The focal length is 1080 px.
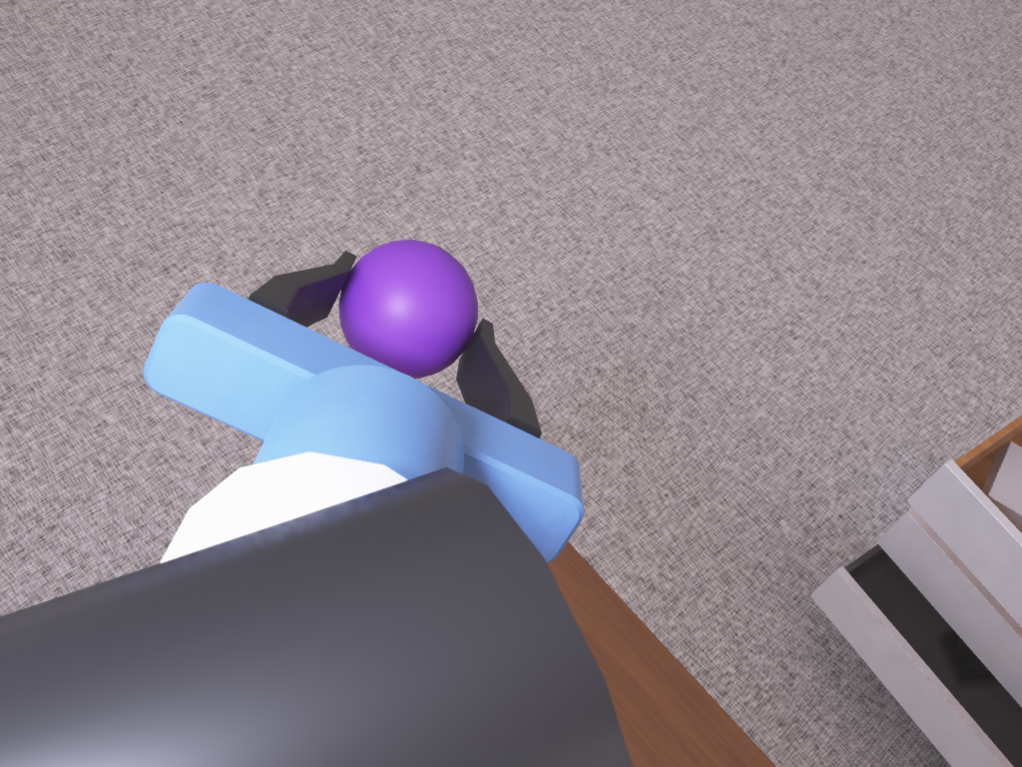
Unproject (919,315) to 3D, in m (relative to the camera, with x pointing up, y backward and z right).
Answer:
(0.119, -1.878, 0.713)

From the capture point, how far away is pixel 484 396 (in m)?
0.407

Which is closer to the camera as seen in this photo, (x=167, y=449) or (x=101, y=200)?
(x=167, y=449)

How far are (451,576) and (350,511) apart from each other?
0.033 m

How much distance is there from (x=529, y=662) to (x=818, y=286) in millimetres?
1793

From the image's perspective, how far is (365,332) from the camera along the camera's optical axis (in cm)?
41.9

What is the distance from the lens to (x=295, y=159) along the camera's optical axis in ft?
6.025

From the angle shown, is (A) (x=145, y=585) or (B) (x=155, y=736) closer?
(B) (x=155, y=736)

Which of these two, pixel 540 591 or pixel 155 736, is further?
pixel 540 591

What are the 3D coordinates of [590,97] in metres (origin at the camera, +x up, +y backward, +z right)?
(0.543, -2.045, 0.151)

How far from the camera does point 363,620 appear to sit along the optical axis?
17.7cm

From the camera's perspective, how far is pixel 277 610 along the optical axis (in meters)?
0.180

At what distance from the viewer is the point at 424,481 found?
218 millimetres

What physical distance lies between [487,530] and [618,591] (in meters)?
1.338

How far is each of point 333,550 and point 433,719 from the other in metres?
0.037

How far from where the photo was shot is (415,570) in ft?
0.612

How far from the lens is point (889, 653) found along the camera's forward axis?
133.6cm
